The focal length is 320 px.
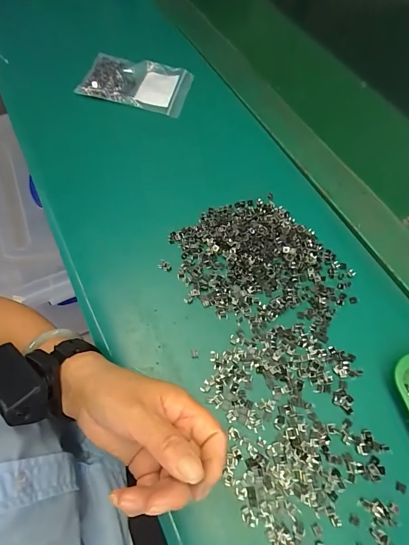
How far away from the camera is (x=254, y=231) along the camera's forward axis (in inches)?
14.02

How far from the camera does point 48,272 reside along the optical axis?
72.8 centimetres

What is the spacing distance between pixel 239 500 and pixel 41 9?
75.8 centimetres

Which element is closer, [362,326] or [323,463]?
[323,463]

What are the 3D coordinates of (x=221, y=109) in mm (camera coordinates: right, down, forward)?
(26, -258, 515)

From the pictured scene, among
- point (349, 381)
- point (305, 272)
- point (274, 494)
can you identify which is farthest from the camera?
point (305, 272)

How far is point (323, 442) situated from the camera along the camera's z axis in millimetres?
271

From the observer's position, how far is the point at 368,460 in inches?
10.50

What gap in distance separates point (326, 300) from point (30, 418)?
0.28 m

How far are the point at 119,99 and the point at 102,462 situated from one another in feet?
1.55

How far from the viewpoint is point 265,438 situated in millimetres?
273

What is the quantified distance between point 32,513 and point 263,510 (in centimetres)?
16.7

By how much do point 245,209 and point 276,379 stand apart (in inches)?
7.54

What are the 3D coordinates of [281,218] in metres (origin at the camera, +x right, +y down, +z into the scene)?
(0.087, -0.061, 0.367)

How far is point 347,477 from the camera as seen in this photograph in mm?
262

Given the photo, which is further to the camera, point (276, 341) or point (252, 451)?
point (276, 341)

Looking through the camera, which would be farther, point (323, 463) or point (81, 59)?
point (81, 59)

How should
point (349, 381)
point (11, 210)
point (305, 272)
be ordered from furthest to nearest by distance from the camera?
point (11, 210)
point (305, 272)
point (349, 381)

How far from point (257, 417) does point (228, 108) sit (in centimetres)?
43.0

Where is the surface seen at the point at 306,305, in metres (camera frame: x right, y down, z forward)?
(0.103, 0.033, 0.328)

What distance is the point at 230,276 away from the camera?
34.1cm

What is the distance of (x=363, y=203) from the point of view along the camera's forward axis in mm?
387

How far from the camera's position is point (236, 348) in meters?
0.31
